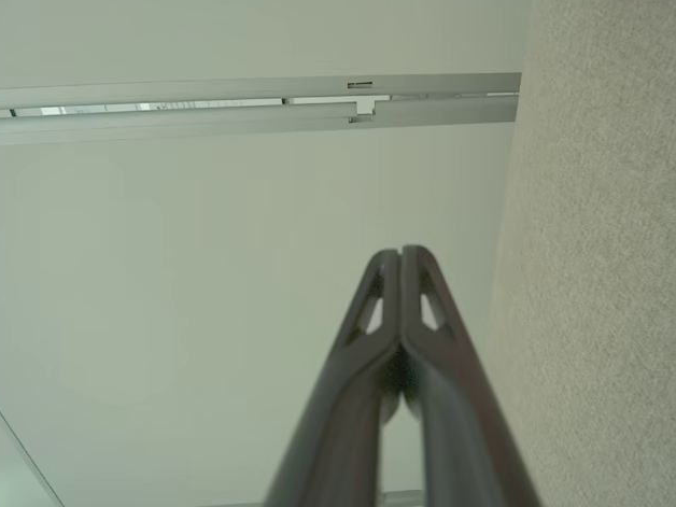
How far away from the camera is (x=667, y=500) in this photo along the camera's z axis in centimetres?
22.7

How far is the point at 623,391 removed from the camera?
26.0 centimetres

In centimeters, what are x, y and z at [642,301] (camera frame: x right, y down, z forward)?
(14.0, 2.3, 23.6)

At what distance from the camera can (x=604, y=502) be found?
29.1 centimetres

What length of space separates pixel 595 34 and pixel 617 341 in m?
0.163

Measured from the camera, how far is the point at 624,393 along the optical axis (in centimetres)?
25.7

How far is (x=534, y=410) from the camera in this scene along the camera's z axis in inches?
16.25

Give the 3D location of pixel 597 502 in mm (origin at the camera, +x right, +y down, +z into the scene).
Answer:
(149, 143, 300)

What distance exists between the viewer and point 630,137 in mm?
237

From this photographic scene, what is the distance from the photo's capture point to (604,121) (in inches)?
10.36

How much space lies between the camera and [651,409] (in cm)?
23.4

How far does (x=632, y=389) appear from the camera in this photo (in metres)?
0.250

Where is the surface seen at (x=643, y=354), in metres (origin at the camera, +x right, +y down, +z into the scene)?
(0.141, 0.047, 0.238)
